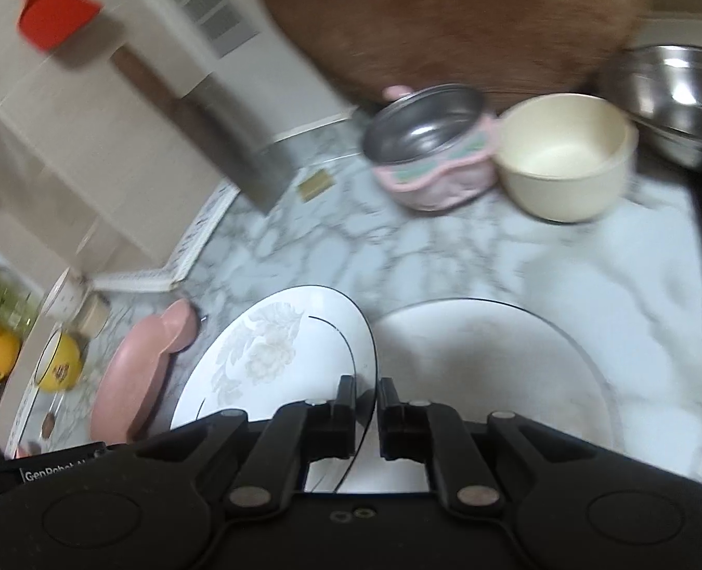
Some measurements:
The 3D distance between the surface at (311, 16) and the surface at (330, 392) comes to 359 millimetres.
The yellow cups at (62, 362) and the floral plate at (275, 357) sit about 632 millimetres from each other.
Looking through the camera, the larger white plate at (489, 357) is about 218 millimetres away.
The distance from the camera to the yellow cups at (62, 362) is 572 millimetres.
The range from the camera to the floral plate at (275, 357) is 207 millimetres.
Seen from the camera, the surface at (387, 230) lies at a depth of 370 millimetres.
